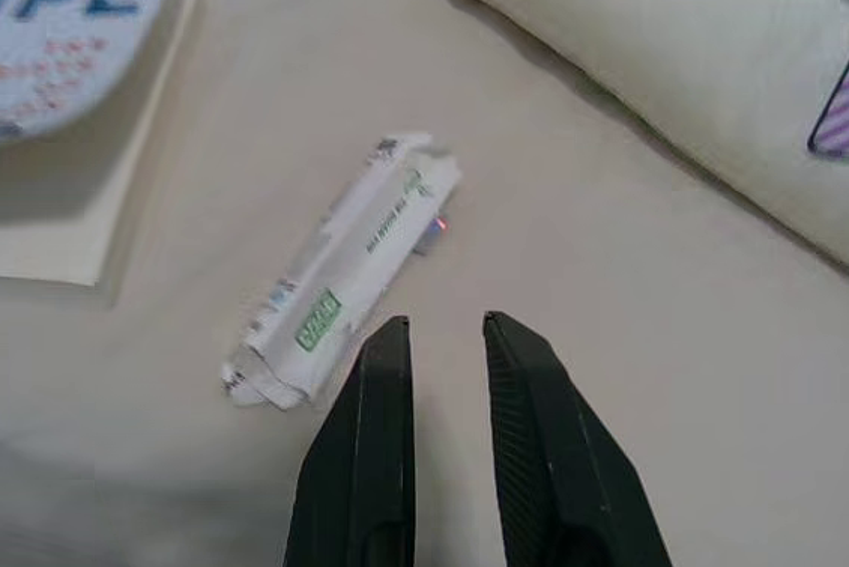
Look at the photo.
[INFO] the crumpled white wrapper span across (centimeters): 3.3
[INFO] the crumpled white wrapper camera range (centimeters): 22.2
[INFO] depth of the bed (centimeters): 25.3
